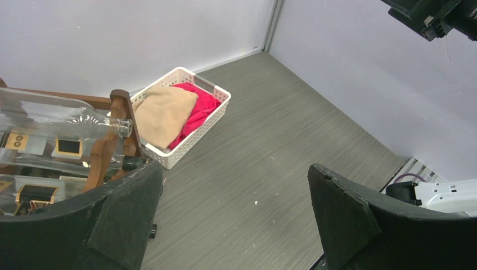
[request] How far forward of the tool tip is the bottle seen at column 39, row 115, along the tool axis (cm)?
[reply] 18.1 cm
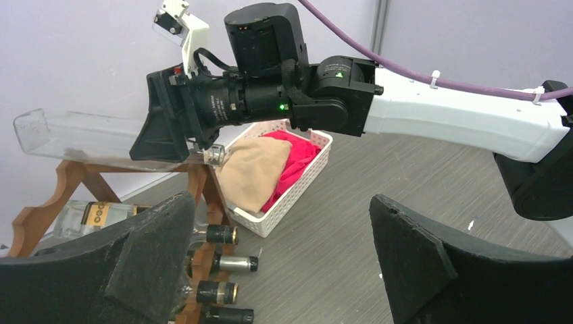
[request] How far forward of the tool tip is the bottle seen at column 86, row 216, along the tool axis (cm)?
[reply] 14.5 cm
